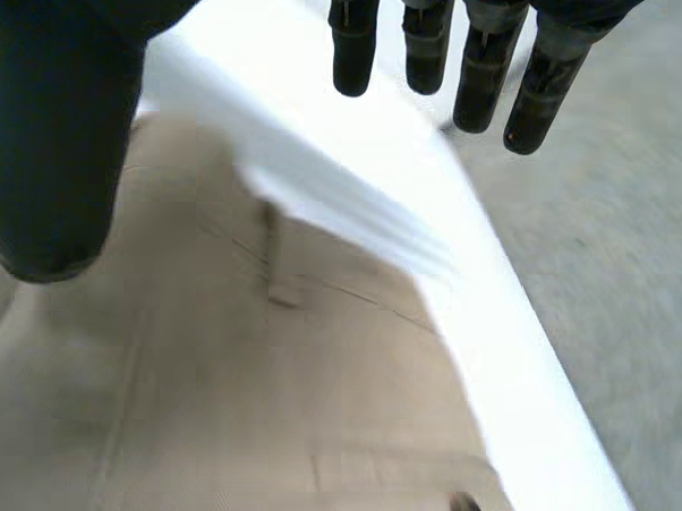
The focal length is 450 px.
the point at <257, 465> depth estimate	19.1 centimetres
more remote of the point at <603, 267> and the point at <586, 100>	the point at <586, 100>
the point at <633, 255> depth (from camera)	57.4 centimetres
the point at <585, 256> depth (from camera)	61.8 centimetres
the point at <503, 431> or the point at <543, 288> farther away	the point at <543, 288>
